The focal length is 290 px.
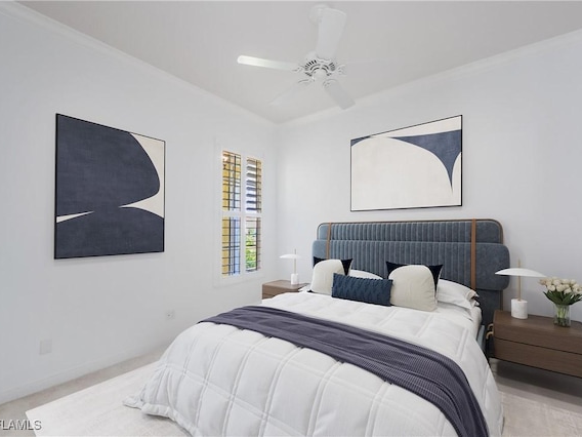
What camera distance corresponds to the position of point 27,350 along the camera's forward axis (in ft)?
7.51

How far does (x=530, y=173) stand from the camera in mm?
2669

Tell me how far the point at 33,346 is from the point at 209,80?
2.94 m

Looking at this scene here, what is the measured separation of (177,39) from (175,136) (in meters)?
1.04

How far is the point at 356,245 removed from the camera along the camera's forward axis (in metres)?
3.56

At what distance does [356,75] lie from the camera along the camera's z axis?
3134 millimetres

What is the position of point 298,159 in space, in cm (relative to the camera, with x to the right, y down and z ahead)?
(12, -89, 442)

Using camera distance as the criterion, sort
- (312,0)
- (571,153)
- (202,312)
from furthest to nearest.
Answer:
(202,312), (571,153), (312,0)

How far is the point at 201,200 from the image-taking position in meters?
3.63

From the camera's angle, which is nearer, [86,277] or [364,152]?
[86,277]

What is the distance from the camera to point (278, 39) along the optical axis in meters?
2.55

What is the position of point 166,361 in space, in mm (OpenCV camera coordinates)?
(-848, 977, 2028)

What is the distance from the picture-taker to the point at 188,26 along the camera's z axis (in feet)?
7.96

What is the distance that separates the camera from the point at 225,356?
1722 mm

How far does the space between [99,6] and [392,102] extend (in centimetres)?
296

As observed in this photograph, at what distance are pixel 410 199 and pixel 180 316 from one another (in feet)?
9.68

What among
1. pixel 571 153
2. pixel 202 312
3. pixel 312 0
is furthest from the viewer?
pixel 202 312

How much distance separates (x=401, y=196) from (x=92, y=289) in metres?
3.26

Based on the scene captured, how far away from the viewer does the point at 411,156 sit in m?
3.33

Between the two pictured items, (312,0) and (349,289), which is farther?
(349,289)

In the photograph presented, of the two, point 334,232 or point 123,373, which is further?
point 334,232

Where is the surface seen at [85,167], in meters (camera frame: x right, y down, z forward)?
(-1.78, -0.44, 2.60)

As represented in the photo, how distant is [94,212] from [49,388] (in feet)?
4.69
